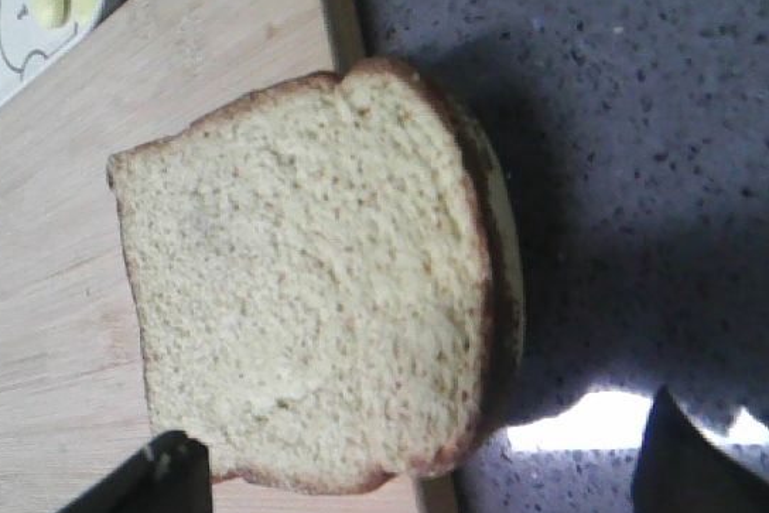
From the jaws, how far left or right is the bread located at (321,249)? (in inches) 1.0 in left
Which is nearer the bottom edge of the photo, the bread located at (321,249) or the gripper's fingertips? the gripper's fingertips
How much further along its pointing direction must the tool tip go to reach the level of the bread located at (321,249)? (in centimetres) 7.8 cm
